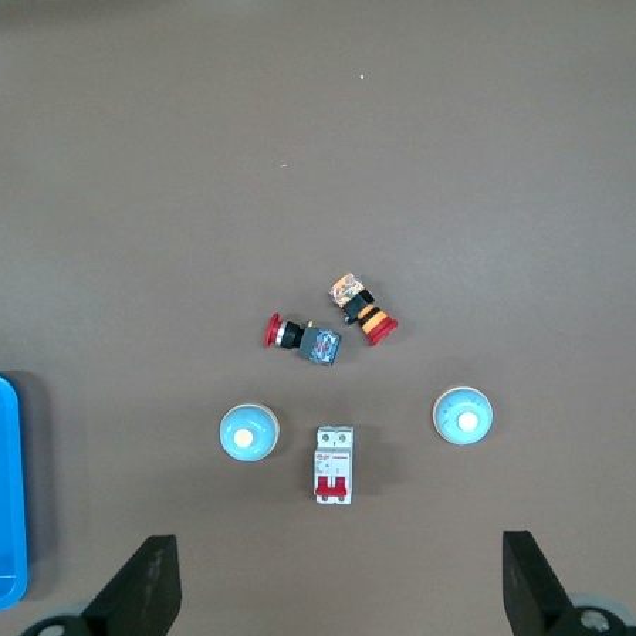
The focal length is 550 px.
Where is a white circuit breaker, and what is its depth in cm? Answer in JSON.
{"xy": [332, 463], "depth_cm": 55.1}
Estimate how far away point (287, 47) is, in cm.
59.4
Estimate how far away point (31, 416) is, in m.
0.618
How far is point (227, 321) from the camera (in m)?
0.609
